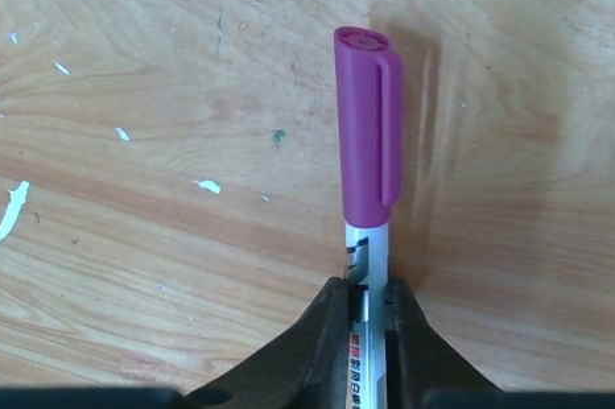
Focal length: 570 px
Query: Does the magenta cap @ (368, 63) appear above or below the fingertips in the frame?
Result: Above.
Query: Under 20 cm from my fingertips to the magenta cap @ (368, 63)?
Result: Yep.
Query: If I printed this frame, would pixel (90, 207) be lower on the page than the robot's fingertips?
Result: Nope.
